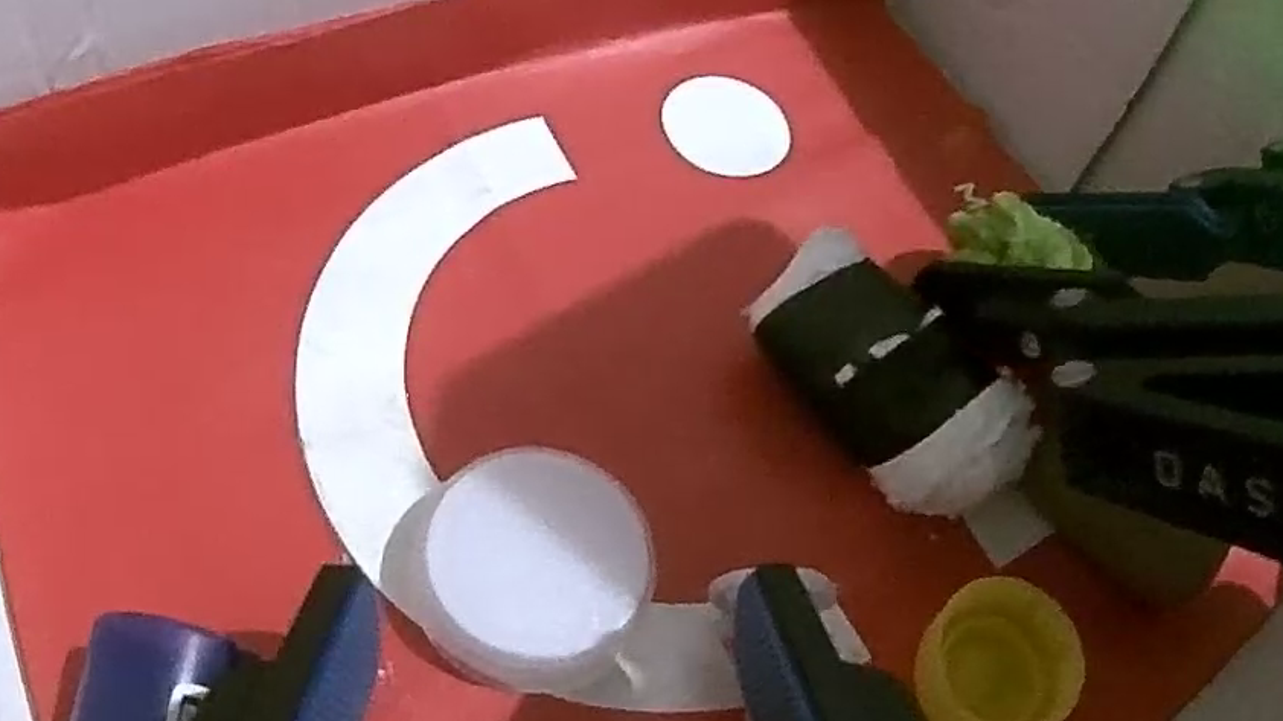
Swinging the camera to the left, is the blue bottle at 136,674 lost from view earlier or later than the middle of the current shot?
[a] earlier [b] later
[b] later
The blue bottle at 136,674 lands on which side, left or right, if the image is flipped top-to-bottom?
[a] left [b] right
[a] left
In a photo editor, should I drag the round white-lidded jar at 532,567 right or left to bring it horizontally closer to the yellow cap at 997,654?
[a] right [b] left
[a] right
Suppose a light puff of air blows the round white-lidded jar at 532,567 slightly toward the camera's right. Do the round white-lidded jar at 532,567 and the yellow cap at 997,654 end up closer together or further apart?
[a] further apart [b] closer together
[b] closer together
